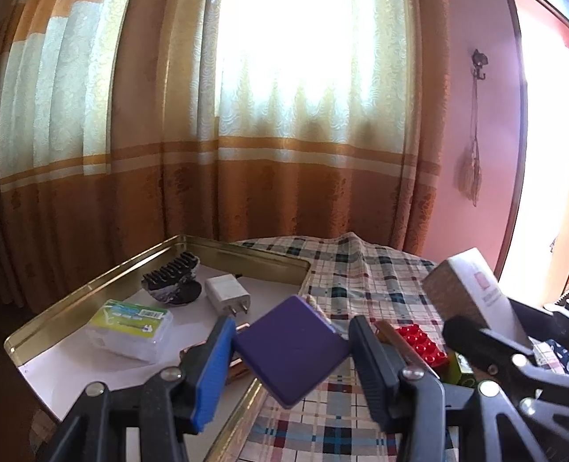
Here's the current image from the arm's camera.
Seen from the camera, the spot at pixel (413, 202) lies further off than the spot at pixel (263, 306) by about 38.9 cm.
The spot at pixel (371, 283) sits 37.3 cm from the camera.
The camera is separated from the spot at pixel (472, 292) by 10.8 cm.
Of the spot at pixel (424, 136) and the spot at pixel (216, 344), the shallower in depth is the spot at pixel (216, 344).
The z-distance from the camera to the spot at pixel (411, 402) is 6.0 cm.
